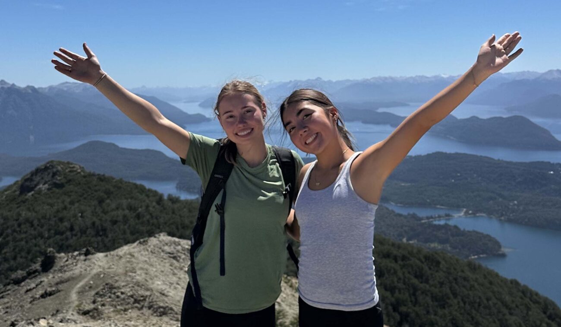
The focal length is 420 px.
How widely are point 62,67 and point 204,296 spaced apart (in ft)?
5.93

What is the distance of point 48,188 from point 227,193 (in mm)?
22946

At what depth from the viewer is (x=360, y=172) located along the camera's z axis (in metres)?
2.36

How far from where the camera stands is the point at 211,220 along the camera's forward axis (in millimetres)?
2666

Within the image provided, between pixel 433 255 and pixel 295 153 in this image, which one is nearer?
pixel 295 153

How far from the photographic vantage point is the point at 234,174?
2.72 m

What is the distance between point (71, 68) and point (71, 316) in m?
4.47

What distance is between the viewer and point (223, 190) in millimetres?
2646

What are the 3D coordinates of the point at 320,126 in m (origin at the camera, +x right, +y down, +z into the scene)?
(0.24, -0.22, 2.57)

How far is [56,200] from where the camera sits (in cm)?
2053

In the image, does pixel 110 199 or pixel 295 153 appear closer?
pixel 295 153

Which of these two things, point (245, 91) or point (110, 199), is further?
point (110, 199)

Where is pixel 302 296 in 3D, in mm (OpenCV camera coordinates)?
(132, 790, 2520)

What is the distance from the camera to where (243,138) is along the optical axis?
8.85 feet

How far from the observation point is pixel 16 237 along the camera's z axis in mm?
16578

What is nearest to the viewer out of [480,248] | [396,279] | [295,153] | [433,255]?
[295,153]

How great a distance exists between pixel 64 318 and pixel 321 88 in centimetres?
509

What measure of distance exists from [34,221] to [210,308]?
17600 millimetres

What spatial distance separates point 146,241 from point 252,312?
7.96 meters

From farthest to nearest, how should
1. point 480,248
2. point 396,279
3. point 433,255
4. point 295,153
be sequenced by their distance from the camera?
point 480,248 → point 433,255 → point 396,279 → point 295,153

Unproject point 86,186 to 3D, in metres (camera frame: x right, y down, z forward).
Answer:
(-10.18, 1.23, 22.28)

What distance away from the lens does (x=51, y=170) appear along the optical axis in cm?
2364

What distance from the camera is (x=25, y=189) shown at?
23.4m
